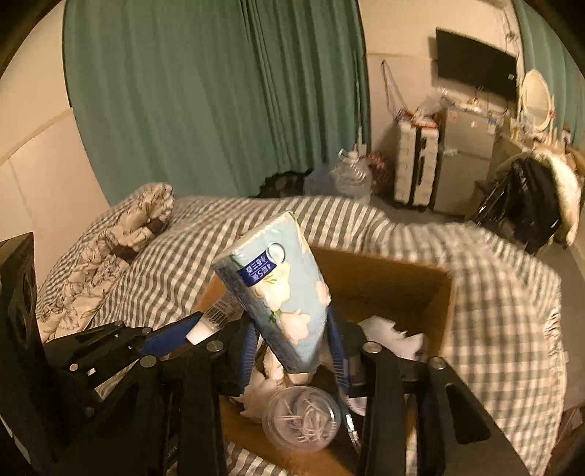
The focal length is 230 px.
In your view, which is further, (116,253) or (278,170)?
(278,170)

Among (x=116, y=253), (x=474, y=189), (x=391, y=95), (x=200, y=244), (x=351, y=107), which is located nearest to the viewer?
(x=200, y=244)

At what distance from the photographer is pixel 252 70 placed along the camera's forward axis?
146.7cm

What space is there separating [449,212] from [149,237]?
179.4 centimetres

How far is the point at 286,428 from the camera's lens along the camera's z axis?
0.469 feet

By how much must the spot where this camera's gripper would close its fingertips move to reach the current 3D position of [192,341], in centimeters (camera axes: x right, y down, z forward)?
(-7.1, 3.1, 0.7)

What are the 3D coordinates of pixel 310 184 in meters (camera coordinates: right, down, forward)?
(0.133, -0.452, 1.634)

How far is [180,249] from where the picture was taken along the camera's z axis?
1.104 feet

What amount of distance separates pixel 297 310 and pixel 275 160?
217.5cm

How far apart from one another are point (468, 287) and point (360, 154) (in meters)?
1.867

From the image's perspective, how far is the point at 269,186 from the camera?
1952 mm

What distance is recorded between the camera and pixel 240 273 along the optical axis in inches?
3.38

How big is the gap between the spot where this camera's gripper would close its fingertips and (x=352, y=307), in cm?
15.1

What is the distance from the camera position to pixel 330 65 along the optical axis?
1394 millimetres

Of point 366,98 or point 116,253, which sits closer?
point 116,253

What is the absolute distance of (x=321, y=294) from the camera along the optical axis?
0.107m

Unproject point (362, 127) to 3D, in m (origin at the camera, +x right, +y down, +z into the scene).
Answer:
(0.601, -1.000, 1.669)

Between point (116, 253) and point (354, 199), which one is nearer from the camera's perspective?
point (116, 253)

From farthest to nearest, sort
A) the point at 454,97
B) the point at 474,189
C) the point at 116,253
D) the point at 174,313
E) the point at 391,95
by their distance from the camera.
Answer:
the point at 391,95 → the point at 454,97 → the point at 474,189 → the point at 116,253 → the point at 174,313

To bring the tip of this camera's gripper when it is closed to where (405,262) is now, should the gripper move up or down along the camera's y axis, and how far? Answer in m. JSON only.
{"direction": "up", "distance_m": 0.023}

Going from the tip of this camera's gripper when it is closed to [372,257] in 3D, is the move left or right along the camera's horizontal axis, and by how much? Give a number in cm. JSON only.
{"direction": "right", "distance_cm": 6.4}

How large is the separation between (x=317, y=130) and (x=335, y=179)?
74.2cm

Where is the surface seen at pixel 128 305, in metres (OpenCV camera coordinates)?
(-0.285, 0.104, 0.304)

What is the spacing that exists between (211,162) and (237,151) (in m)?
0.326

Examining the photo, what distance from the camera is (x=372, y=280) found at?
20.2 centimetres

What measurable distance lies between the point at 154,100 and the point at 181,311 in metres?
1.108

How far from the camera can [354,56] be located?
1.288m
